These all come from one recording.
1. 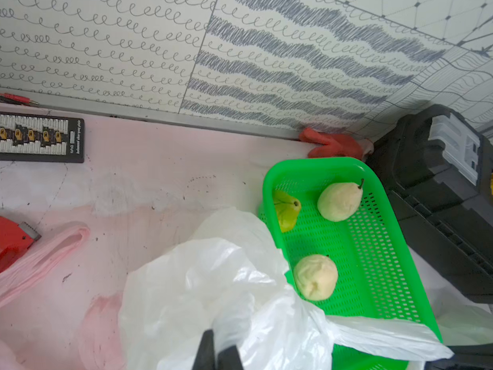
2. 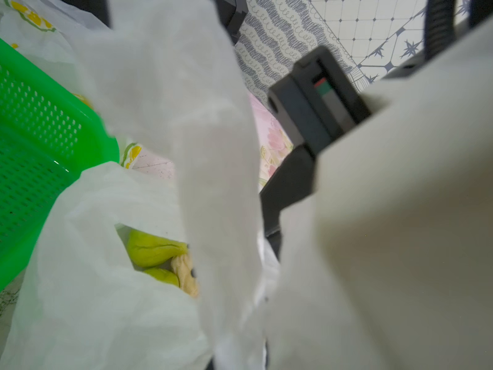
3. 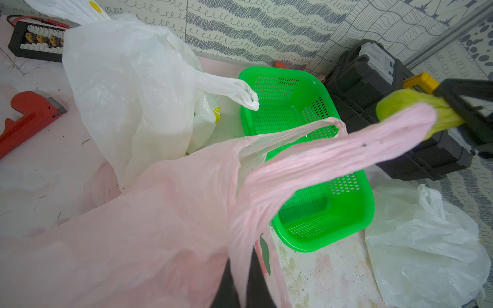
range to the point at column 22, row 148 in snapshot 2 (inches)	11.2
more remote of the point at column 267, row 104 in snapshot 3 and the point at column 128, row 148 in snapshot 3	point at column 267, row 104 in snapshot 3
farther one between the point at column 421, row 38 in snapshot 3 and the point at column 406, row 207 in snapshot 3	point at column 421, row 38 in snapshot 3
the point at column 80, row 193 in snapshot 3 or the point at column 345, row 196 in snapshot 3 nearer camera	point at column 80, row 193 in snapshot 3
